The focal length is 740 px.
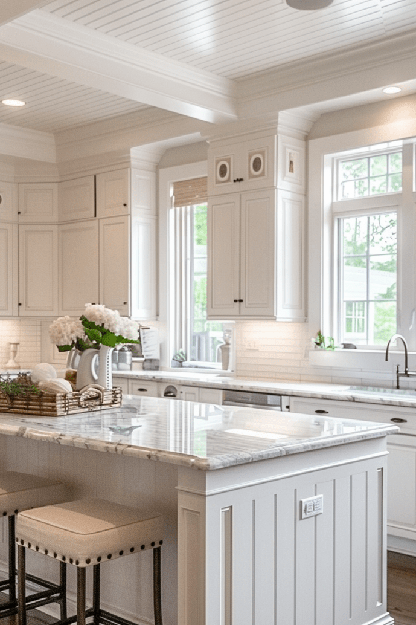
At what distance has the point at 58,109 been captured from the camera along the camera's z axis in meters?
5.98

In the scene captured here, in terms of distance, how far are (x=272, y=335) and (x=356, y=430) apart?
2894mm

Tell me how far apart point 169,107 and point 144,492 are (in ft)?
9.98

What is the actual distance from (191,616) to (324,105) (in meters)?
3.77

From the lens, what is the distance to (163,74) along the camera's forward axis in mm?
4907

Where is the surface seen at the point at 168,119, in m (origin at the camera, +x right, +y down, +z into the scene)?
(-0.31, -1.53, 5.94)

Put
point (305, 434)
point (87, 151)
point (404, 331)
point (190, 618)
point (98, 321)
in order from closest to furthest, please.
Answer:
point (190, 618)
point (305, 434)
point (98, 321)
point (404, 331)
point (87, 151)

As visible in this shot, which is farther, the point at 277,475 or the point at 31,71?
the point at 31,71

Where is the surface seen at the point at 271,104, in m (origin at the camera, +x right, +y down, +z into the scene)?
(0.45, -1.46, 5.25)

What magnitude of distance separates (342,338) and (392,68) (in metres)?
1.90

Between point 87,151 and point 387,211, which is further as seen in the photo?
point 87,151

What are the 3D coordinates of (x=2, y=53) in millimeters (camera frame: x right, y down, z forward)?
(-1141, -1433, 4145)

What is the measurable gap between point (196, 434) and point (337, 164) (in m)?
3.28

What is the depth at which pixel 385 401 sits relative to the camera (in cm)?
427

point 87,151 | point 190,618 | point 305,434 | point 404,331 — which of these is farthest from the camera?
point 87,151

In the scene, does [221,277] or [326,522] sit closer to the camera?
[326,522]

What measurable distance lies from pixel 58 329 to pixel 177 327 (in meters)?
3.01

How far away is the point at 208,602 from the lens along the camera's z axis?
2.30 meters

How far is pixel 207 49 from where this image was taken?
4.72 metres

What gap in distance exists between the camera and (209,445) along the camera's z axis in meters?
2.53

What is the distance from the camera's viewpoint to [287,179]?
5.39 m

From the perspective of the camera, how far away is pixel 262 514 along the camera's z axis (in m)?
2.50

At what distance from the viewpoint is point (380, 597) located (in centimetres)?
302
